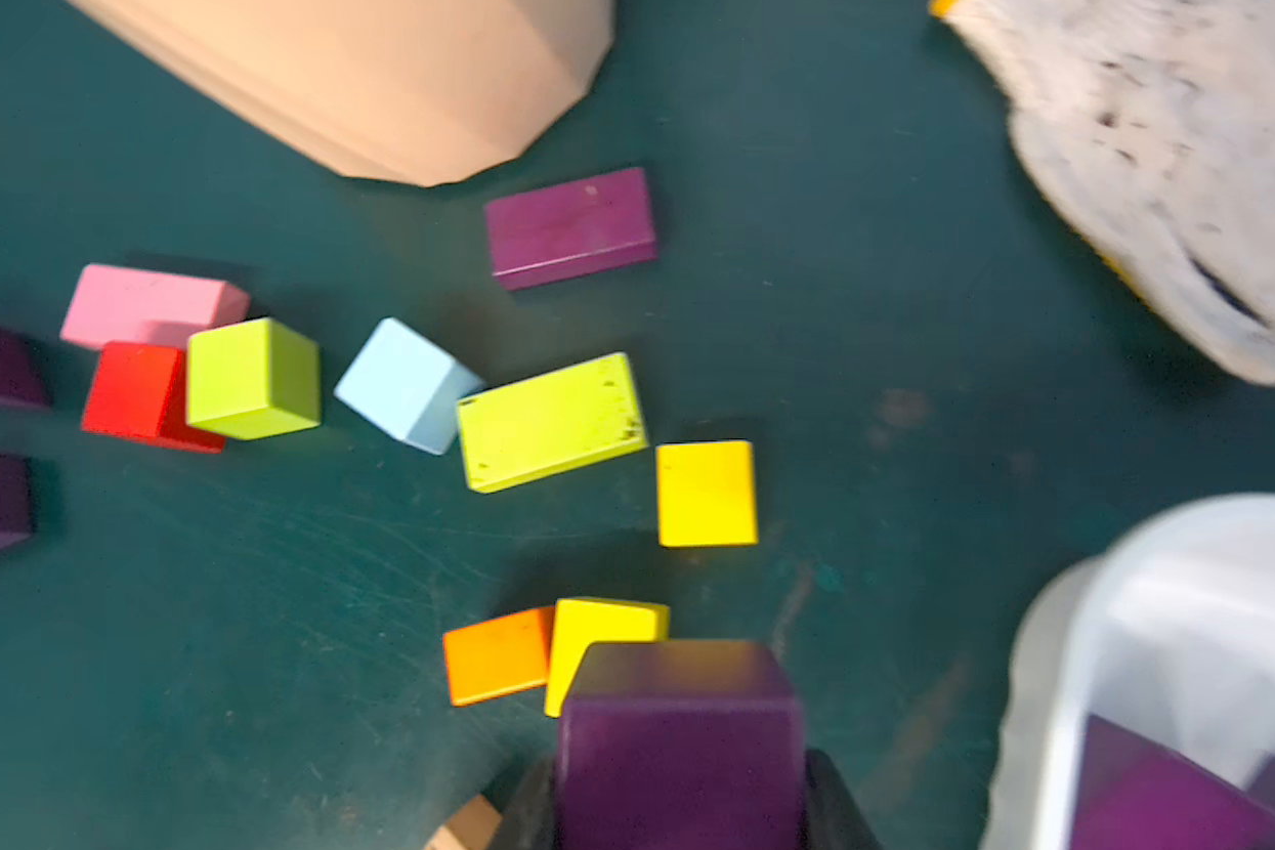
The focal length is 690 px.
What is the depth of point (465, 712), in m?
0.226
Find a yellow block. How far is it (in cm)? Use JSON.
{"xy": [557, 422], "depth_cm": 23.0}
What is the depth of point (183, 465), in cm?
25.8
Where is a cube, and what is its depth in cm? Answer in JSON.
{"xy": [250, 362], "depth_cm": 23.1}
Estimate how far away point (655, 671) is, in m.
0.094
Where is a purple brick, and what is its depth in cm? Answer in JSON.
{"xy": [680, 716], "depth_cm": 8.3}
